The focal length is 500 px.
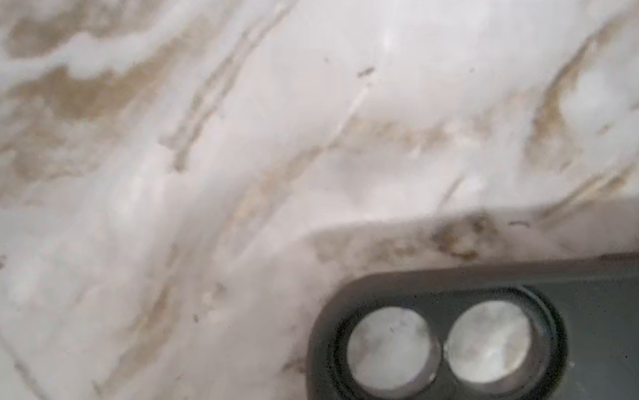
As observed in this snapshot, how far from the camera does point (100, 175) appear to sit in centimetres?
9.3

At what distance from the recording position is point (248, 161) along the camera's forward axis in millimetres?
91

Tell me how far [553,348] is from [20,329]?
0.098 meters

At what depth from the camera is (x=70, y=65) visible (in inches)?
3.68

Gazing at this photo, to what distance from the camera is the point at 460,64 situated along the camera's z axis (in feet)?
0.288

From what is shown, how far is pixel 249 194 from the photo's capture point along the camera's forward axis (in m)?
0.091

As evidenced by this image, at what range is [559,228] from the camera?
0.087m

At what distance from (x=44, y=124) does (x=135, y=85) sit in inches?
0.70

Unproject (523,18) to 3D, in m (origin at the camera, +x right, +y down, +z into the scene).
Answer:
(0.034, -0.027, 0.087)

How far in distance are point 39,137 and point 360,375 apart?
0.229ft

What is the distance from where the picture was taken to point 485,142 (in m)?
0.088

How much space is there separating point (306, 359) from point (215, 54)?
52 millimetres

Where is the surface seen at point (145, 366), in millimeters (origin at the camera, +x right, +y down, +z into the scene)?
(-33, 30, 93)

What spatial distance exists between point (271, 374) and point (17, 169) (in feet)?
0.187

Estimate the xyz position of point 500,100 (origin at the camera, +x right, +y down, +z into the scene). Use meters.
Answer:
(0.031, -0.015, 0.087)

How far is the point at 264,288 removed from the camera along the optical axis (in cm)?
9.1

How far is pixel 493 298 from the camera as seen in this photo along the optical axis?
0.087 metres

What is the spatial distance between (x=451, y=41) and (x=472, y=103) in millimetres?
10
